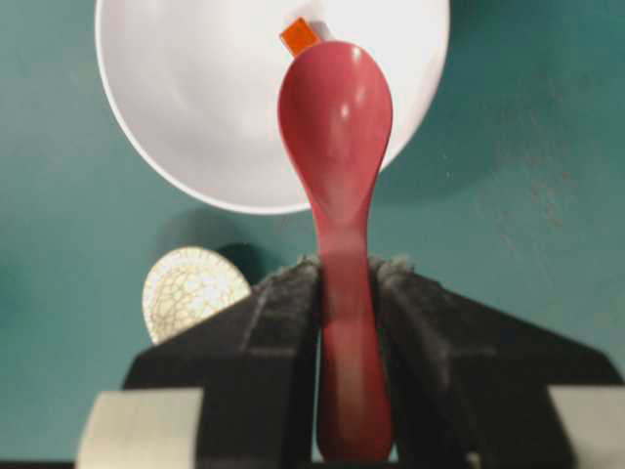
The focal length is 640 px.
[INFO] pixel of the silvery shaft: not in view
